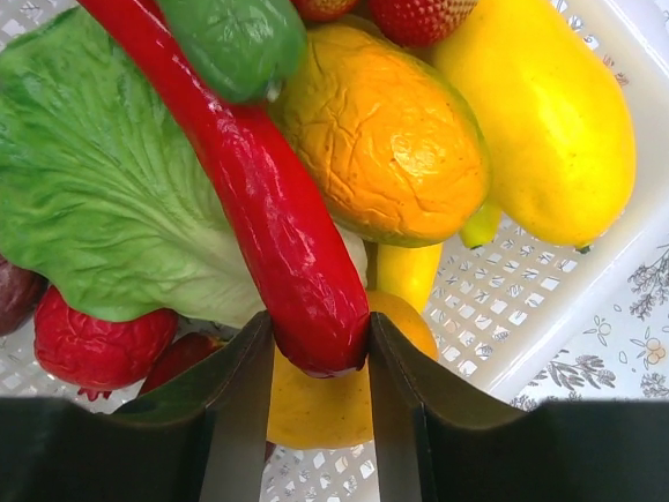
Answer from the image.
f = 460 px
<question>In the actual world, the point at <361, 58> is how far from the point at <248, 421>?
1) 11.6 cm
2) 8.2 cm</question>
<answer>1</answer>
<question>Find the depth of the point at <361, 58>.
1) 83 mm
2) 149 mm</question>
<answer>2</answer>
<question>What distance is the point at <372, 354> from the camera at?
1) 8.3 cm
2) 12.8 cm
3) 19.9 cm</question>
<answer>2</answer>
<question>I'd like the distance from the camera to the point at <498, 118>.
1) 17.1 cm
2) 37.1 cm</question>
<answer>1</answer>
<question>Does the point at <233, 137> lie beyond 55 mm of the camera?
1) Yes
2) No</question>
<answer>1</answer>
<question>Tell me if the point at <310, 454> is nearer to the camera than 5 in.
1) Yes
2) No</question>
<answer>2</answer>
